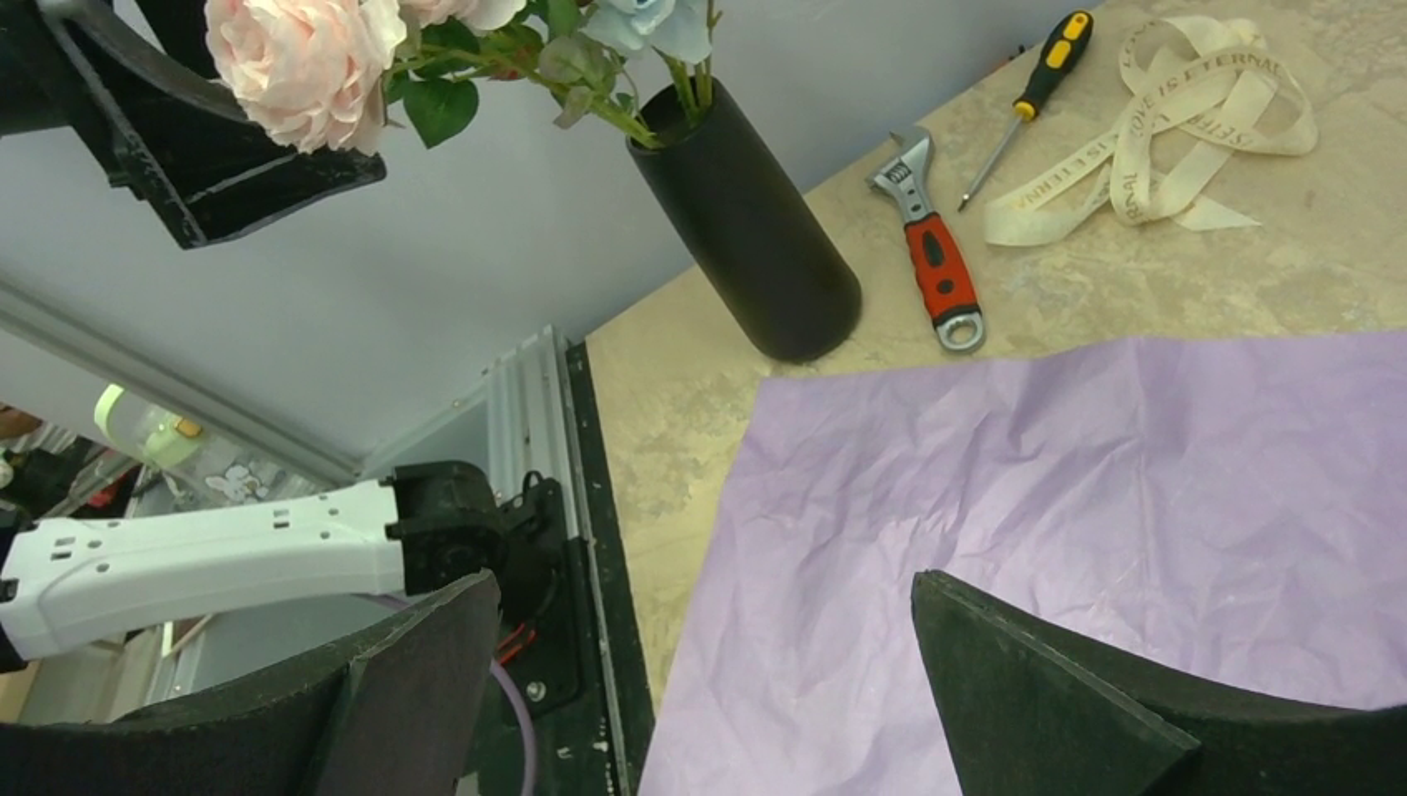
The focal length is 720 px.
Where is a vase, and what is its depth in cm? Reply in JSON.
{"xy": [764, 252], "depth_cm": 48.5}
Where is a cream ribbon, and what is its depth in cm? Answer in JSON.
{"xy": [1203, 95], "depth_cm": 50.3}
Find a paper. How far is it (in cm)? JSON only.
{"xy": [1145, 481], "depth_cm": 39.3}
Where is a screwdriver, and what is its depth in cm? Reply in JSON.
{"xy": [1067, 42], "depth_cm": 57.1}
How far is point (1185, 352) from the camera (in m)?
0.417
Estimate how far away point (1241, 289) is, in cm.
42.7
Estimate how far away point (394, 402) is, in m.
0.788
